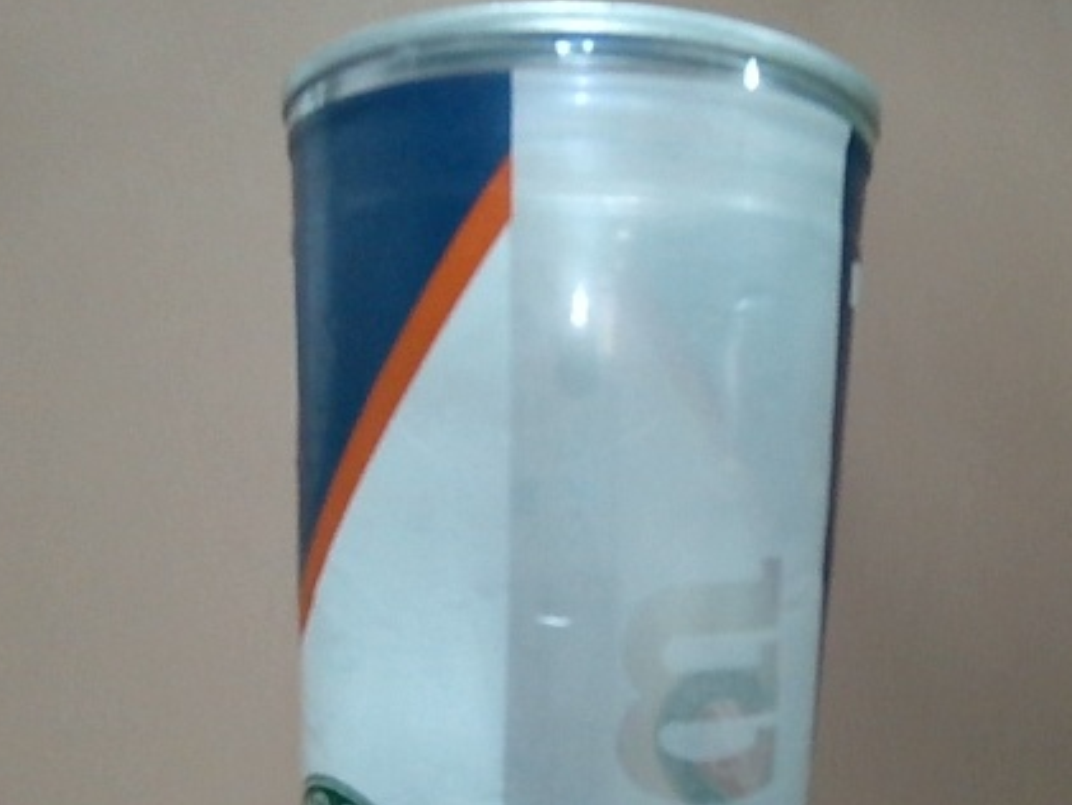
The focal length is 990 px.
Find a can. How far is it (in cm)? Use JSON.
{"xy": [579, 210], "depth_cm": 9.2}
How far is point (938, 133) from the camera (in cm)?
40.3
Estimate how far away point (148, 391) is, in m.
0.349
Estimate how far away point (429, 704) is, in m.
0.101
